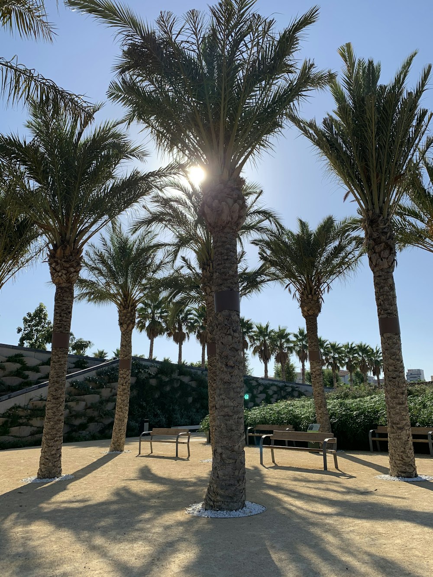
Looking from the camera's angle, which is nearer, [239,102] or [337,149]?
[239,102]

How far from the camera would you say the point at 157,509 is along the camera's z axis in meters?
6.35

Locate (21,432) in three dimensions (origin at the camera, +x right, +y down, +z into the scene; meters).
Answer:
(-8.41, 6.23, 18.59)

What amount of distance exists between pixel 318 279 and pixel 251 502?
33.3 ft

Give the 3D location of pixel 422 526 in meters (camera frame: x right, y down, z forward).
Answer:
(2.43, 2.81, 5.09)

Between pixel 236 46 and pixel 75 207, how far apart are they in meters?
5.21

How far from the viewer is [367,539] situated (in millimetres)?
4656

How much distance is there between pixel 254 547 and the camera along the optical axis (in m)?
4.55

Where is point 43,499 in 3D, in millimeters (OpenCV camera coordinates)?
(-2954, 3610, 7367)

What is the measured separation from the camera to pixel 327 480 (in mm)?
8305

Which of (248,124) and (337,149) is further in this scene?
(337,149)

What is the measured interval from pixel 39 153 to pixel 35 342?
109ft

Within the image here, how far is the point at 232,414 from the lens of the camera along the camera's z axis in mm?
6383

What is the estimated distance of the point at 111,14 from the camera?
7.64 m

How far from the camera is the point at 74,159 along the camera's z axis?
404 inches

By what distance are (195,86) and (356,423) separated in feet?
35.8

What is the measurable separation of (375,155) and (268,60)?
10.4ft

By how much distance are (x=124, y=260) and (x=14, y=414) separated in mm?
9363

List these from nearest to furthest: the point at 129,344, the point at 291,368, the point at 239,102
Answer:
the point at 239,102 → the point at 129,344 → the point at 291,368

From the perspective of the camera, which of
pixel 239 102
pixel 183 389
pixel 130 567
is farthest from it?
pixel 183 389

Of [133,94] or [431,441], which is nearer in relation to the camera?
[133,94]

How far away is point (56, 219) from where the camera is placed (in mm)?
10148

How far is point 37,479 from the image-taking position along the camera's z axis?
9.21 m
